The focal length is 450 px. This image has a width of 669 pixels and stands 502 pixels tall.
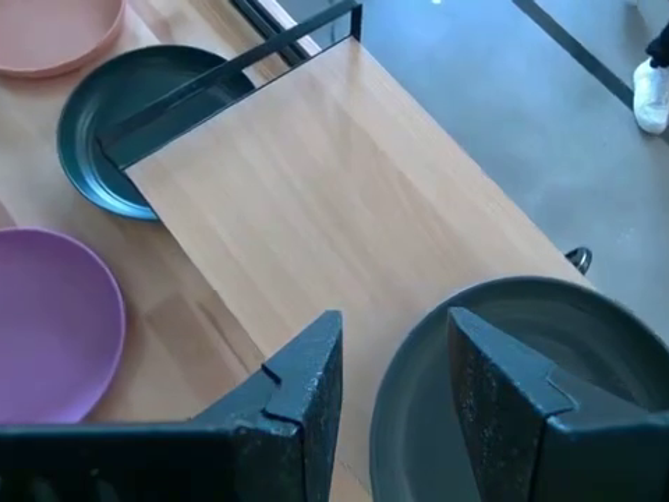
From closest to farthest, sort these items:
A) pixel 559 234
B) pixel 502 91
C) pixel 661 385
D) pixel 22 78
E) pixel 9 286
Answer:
pixel 661 385 → pixel 9 286 → pixel 22 78 → pixel 559 234 → pixel 502 91

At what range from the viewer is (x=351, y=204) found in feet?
0.997

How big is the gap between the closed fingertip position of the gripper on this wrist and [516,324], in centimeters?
16.8

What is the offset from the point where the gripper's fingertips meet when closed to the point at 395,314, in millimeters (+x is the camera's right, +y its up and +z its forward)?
(22, -21, 172)

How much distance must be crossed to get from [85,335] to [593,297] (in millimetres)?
403

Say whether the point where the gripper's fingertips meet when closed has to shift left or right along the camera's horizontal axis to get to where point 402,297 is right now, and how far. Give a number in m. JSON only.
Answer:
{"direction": "right", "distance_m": 0.027}

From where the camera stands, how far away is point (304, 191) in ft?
1.002

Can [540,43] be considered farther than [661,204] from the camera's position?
Yes

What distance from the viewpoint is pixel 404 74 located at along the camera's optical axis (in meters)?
1.590

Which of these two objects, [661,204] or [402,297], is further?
[661,204]

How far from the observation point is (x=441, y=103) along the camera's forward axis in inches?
61.38

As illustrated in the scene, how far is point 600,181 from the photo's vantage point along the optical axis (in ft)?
4.911

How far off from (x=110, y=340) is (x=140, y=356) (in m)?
0.028

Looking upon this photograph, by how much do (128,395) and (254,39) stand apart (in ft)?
1.312

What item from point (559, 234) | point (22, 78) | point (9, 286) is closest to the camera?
point (9, 286)

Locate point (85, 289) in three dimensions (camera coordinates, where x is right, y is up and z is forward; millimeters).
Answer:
(-224, -35, 416)

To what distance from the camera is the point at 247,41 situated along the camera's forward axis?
524 mm

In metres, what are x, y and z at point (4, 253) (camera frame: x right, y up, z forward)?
(-0.295, -0.002, 0.415)

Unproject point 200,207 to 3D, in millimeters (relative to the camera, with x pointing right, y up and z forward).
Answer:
(-87, 29, 298)

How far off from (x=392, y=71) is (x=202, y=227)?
146.4 centimetres

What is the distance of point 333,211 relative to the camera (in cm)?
30.2

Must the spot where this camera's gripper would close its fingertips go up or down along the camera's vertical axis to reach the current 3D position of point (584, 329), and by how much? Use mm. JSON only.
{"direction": "down", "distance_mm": 27}

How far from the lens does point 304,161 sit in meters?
0.313

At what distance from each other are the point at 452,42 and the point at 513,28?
0.877 feet

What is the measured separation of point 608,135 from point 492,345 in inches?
71.41

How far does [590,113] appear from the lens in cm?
158.9
